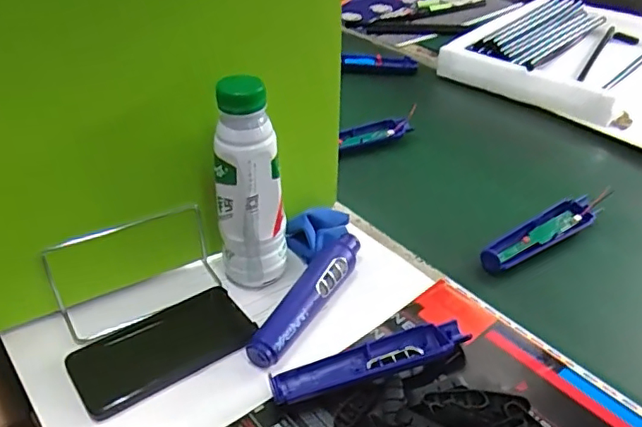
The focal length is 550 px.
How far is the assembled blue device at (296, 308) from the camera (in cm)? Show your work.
Opposite edges: (355, 237), (252, 363)
Real size ≈ 15.4 cm
Size in the image = √((355 - 252)² + (363 - 237)²) = 163 px
Depth = focal length · real size / size in the image = 550 · 15.4 / 163 = 52.0 cm
